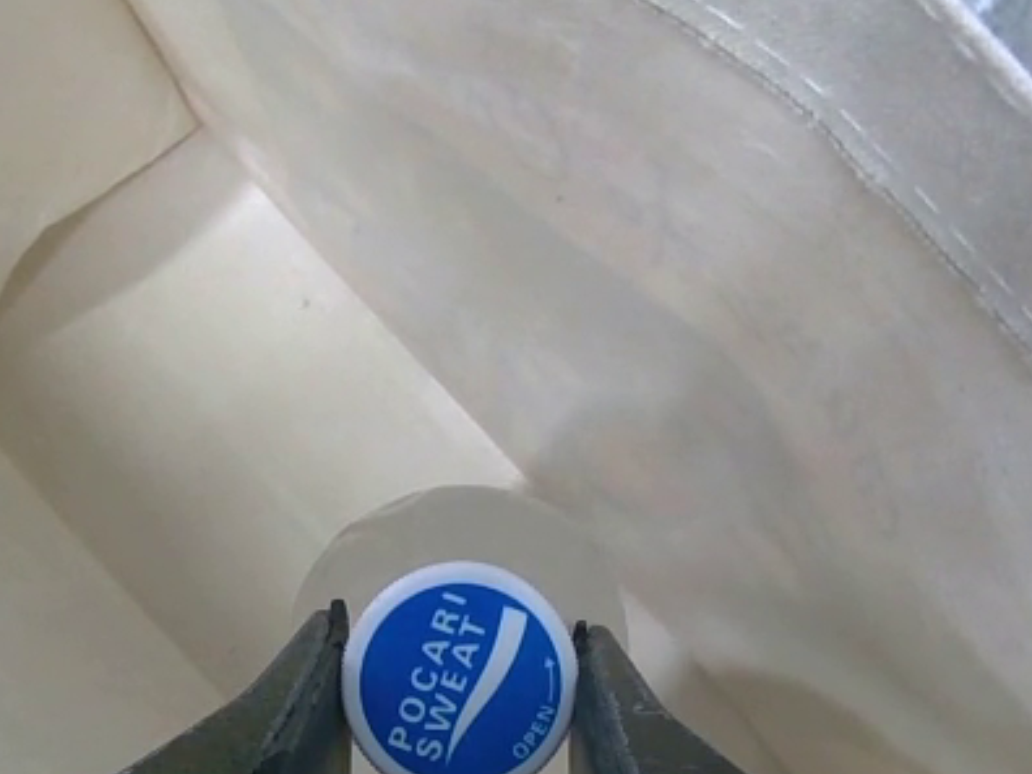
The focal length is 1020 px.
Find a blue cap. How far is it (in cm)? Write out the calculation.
Pixel: (457, 658)
Edge pixels: (346, 662), (572, 700)
Apparent span = √((572 - 346)² + (700 - 662)²) = 229 px
Physical span ≈ 2.7 cm
Distance from the camera = focal length · physical span / apparent span = 1020 · 2.7 / 229 = 12.0 cm
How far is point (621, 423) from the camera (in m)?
0.237
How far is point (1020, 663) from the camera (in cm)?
14.0
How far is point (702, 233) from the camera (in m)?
0.142
